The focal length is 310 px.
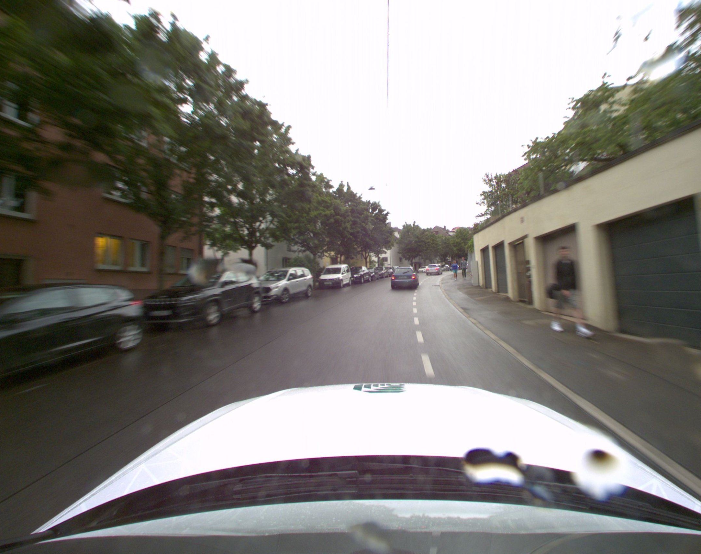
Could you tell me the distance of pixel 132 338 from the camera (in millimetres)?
6900

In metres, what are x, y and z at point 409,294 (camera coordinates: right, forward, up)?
(3.04, 15.78, -0.90)

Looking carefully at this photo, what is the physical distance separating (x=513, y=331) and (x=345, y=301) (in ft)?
25.5

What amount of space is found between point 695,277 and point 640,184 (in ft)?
5.51

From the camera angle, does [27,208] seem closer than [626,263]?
No

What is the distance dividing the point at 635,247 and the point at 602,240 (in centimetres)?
82

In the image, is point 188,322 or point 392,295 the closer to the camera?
point 188,322

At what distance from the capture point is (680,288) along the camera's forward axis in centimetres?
459

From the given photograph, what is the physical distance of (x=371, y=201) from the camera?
41.6 meters

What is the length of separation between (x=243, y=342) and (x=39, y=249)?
924 centimetres

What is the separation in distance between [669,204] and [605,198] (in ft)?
4.14

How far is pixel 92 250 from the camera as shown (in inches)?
507

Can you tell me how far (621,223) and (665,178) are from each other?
1486 millimetres

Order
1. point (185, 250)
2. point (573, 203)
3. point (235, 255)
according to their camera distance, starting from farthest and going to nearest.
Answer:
point (235, 255), point (185, 250), point (573, 203)

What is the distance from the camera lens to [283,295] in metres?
15.0

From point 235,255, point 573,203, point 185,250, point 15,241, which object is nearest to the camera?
point 573,203

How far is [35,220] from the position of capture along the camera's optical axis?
10983 millimetres

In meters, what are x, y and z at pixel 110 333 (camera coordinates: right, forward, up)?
(-4.47, 6.31, -1.03)

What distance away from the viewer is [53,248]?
11.6m

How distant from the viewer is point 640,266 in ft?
17.7

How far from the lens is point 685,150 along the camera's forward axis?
4065mm

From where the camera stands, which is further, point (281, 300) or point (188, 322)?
point (281, 300)

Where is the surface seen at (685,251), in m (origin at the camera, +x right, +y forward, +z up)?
(5.16, 4.41, 0.38)
